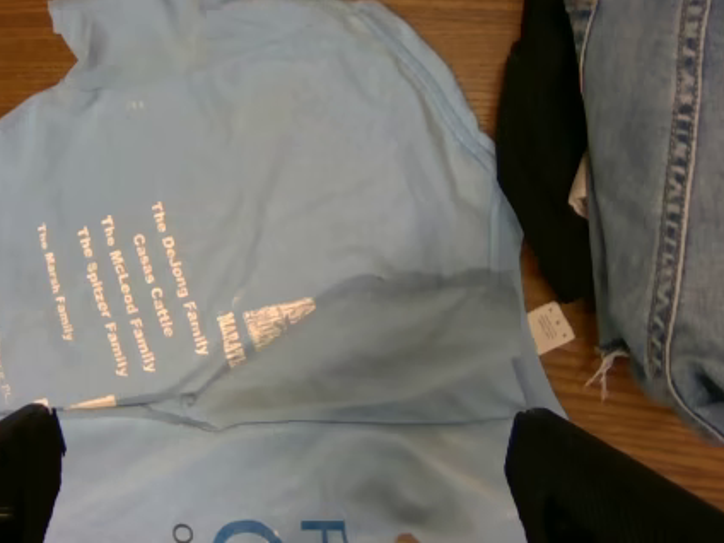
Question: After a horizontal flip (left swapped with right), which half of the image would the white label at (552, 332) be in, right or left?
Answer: Left.

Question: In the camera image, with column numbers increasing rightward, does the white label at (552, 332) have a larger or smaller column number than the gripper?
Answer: Larger.

